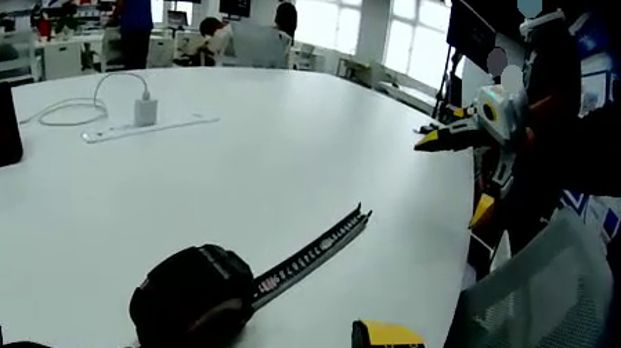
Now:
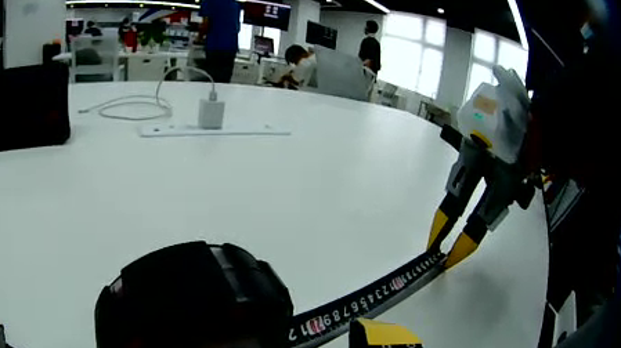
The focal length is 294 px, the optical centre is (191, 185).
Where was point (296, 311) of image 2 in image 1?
[255, 276]
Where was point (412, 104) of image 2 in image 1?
[331, 61]
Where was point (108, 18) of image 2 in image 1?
[18, 7]
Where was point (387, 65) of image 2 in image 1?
[303, 26]
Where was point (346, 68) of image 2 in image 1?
[262, 35]
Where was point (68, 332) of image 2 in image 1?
[95, 328]
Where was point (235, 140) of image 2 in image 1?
[171, 132]
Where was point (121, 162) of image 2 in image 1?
[77, 172]
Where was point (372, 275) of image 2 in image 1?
[305, 239]
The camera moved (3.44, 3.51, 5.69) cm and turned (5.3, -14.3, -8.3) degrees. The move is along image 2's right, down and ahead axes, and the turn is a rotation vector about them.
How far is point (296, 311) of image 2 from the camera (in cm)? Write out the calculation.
Same point in image 1: (255, 276)
Lens distortion: too large to triangulate
Depth ≈ 18.4 cm
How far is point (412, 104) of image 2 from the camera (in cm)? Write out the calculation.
Same point in image 1: (331, 61)
Lens distortion: too large to triangulate
Depth ≈ 410.0 cm
